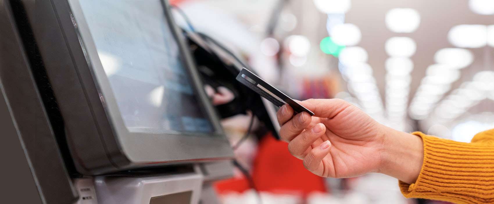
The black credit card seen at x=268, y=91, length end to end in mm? Approximately 80 mm.
